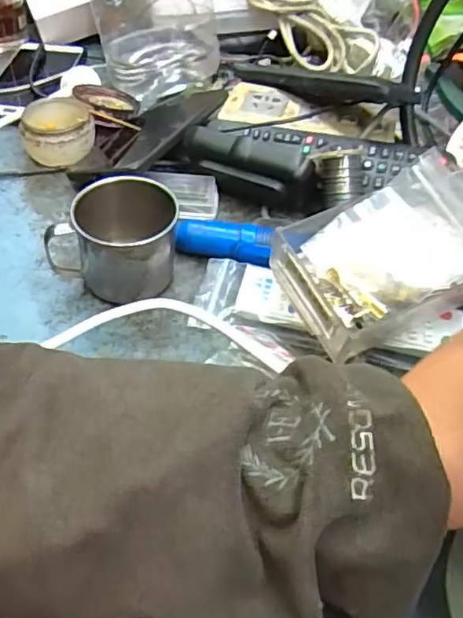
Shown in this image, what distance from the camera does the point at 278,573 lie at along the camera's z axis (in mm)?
231

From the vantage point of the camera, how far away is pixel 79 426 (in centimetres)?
24.0

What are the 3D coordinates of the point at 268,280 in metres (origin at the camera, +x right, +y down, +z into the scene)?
(0.024, -0.020, 0.408)

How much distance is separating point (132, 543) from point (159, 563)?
0.012m

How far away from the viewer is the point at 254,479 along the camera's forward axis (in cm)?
23.1

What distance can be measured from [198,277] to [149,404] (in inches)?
7.58

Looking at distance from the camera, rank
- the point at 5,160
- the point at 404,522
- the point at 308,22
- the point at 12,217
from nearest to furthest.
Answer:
the point at 404,522, the point at 12,217, the point at 5,160, the point at 308,22

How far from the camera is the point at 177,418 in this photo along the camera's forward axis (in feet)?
0.795

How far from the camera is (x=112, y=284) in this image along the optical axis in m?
0.395

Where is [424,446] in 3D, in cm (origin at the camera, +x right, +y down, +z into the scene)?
(6.8, 4.8, 22.5)

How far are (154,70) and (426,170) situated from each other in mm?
314

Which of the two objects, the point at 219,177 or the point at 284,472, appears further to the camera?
the point at 219,177

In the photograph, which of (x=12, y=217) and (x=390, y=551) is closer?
(x=390, y=551)

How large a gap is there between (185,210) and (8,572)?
0.291 metres

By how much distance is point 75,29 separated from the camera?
2.144ft

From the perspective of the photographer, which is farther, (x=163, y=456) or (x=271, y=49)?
(x=271, y=49)

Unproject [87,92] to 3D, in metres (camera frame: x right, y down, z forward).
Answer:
(-0.141, -0.212, 0.563)

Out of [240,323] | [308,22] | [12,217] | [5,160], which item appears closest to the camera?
[240,323]

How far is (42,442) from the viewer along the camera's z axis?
0.240 metres

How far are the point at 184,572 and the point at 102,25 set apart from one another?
622mm

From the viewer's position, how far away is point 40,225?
0.459m

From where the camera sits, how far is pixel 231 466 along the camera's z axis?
226 millimetres

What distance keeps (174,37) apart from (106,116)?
14.0 centimetres
